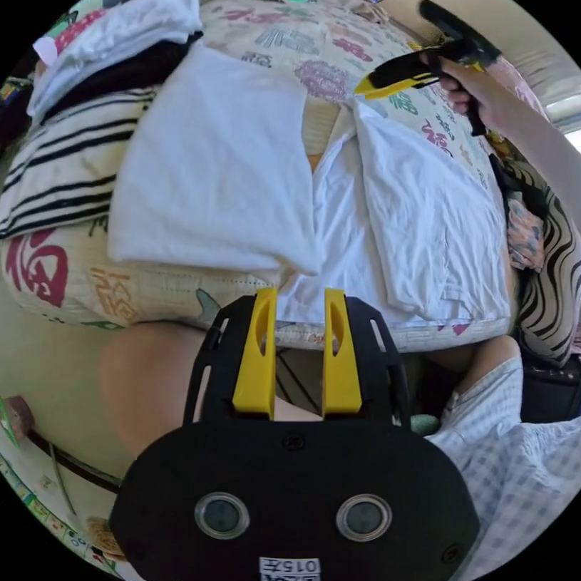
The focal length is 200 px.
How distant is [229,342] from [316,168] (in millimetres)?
192

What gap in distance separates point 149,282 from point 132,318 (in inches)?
1.90

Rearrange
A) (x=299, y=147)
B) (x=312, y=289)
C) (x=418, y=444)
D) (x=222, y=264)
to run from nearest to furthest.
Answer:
(x=418, y=444)
(x=222, y=264)
(x=299, y=147)
(x=312, y=289)

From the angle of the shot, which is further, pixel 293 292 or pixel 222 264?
pixel 293 292

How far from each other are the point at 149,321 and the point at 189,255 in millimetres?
118

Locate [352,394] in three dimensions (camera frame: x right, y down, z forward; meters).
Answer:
(0.022, 0.037, 0.064)

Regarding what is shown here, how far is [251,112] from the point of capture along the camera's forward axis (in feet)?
0.36

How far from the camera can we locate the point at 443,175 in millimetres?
268

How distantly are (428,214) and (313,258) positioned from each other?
0.791 ft

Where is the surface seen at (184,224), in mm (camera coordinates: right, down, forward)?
(-58, -36, 99)

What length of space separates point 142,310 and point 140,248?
0.324 ft

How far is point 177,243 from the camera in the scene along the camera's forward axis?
3.85 inches

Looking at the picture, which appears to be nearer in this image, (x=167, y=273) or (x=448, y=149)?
(x=167, y=273)

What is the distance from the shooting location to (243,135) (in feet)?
0.36

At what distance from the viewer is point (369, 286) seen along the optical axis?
21.5cm

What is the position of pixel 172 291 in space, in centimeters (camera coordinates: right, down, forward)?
(-10.3, 0.2, 15.8)

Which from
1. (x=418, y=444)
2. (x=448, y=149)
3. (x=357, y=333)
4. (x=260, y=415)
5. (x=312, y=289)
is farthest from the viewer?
(x=448, y=149)

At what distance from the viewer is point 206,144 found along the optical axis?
9.7 centimetres

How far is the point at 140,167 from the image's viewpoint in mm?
82

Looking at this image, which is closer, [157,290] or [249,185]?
[249,185]

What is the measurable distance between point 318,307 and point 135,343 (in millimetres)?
178

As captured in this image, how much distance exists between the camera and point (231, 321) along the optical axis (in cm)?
9.4

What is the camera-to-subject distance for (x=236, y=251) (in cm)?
11.2
